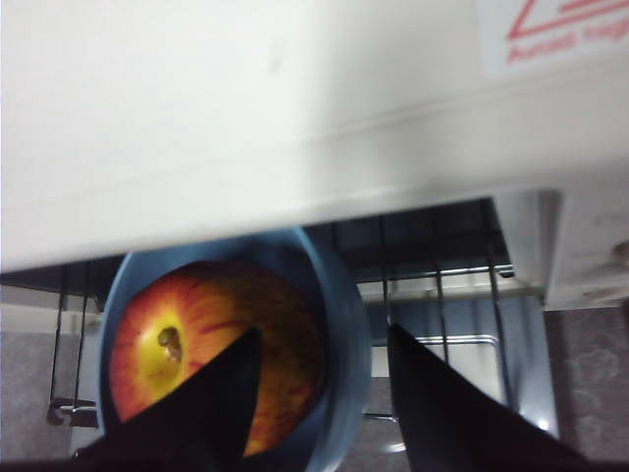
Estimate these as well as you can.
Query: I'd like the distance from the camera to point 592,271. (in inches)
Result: 4.4 in
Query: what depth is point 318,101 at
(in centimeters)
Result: 6.4 cm
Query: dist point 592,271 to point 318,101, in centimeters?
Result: 8.8 cm
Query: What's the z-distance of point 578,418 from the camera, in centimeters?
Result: 21.2 cm
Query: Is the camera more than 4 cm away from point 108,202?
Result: yes
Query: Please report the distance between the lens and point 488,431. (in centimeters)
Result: 7.3 cm
